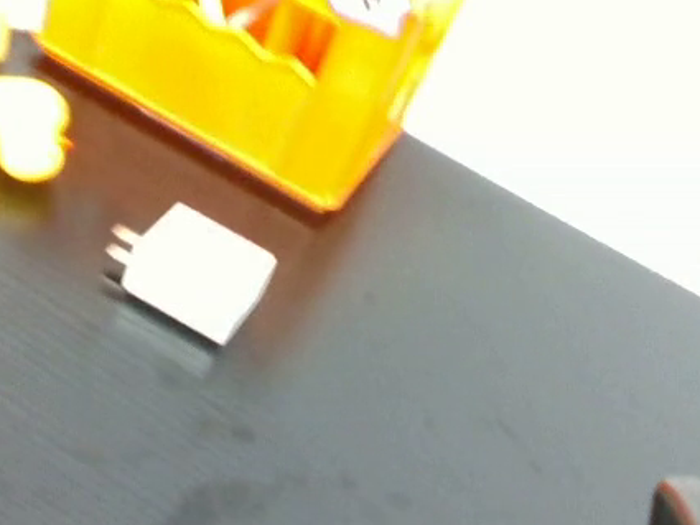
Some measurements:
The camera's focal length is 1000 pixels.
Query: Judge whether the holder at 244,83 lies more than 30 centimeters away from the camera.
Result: yep
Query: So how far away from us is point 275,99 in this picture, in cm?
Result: Roughly 52.7 centimeters from the viewpoint.
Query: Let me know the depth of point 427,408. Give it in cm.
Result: It's 47.8 centimeters away.
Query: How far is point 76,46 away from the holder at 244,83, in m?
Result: The distance is about 0.106 meters.
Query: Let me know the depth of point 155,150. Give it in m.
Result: Its depth is about 0.546 meters.
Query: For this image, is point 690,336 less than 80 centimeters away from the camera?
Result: yep
